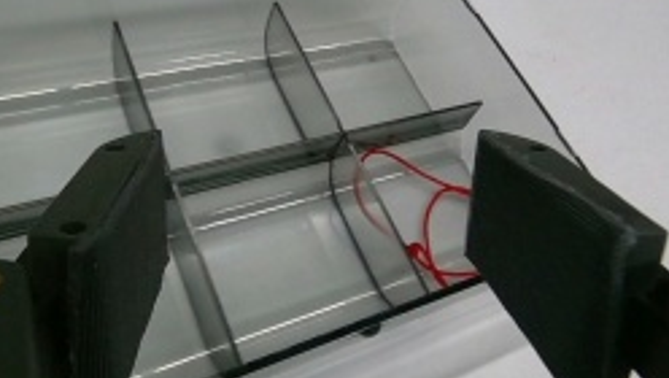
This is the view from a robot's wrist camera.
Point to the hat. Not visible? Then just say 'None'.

None

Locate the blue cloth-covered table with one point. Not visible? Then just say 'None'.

None

